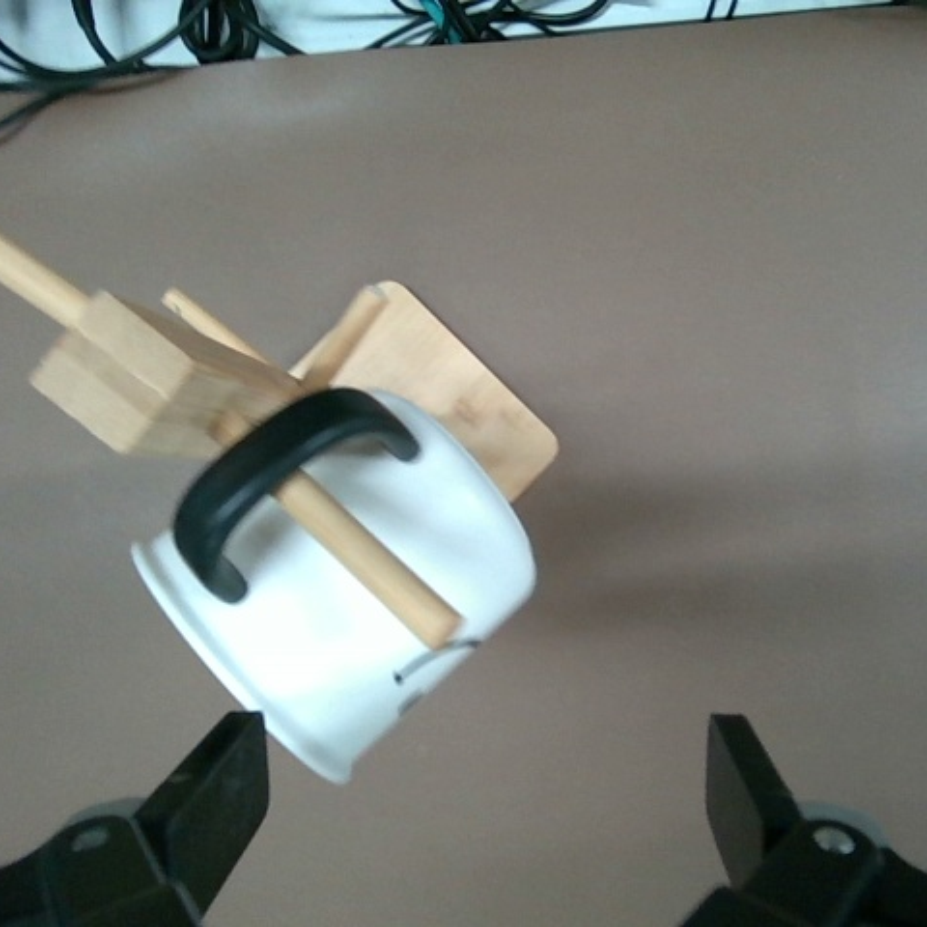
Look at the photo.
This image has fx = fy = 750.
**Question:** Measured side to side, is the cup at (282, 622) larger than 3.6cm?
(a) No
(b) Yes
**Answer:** (b) Yes

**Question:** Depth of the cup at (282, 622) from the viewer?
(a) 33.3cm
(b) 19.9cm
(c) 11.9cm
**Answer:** (b) 19.9cm

